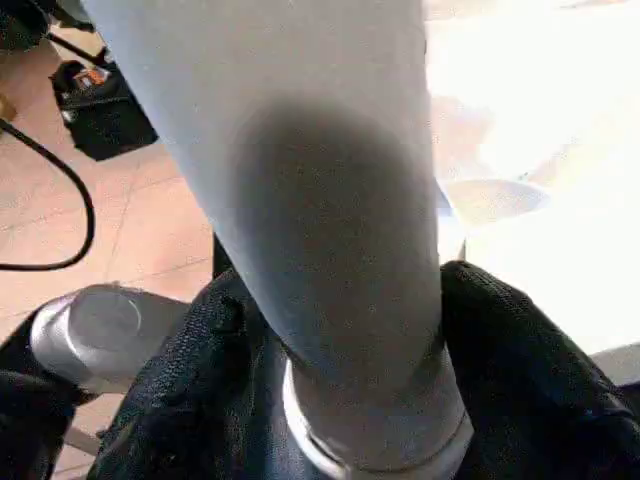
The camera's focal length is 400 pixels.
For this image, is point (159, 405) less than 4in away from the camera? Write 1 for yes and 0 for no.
1
